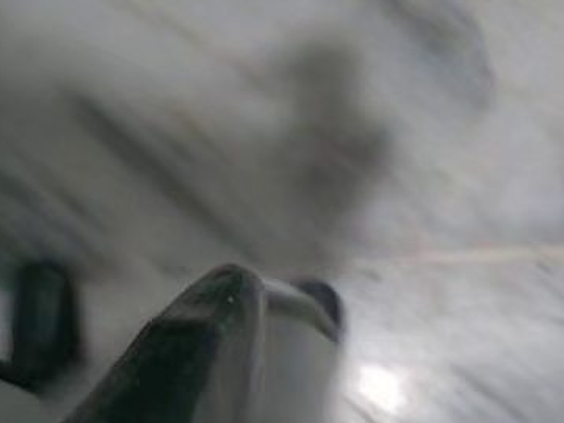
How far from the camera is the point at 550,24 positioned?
608mm

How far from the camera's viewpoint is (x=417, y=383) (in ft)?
1.94

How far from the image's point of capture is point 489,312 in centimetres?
58.8

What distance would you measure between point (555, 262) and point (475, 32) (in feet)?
0.78

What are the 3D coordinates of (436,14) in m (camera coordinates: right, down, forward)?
(0.151, -0.191, 0.619)

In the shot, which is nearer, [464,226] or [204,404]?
[204,404]

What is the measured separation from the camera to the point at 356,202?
2.001 ft

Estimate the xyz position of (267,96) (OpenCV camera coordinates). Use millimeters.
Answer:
(-13, -109, 626)

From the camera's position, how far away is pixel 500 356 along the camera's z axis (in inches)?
22.95

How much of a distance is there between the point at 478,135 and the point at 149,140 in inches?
12.56

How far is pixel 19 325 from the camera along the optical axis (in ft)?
2.05

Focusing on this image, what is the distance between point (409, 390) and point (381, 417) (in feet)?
0.12

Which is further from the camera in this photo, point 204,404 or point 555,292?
point 555,292

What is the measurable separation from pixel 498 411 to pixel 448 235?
0.579 feet

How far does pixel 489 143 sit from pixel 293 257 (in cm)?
22.0

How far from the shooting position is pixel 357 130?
0.62 m

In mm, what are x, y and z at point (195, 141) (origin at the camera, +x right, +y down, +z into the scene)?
(-82, -66, 632)

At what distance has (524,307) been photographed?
585 mm

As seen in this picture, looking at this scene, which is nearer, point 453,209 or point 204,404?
point 204,404

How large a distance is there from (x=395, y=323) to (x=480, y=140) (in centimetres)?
19.6

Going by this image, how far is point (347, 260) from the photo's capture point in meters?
0.61
